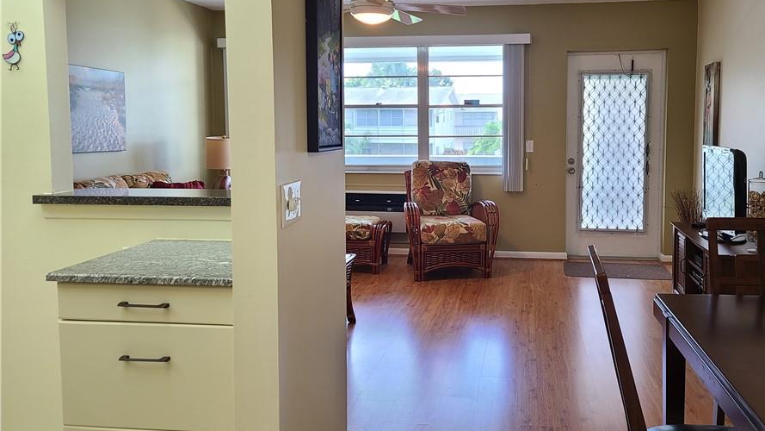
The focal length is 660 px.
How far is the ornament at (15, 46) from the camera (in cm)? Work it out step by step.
Opposite edges: (18, 24), (9, 69)
Real span ≈ 16.9 cm
Apparent span = √((18 - 9)² + (69 - 24)²) = 46 px
Distance = focal length · real span / apparent span = 660 · 16.9 / 46 = 242.5 cm
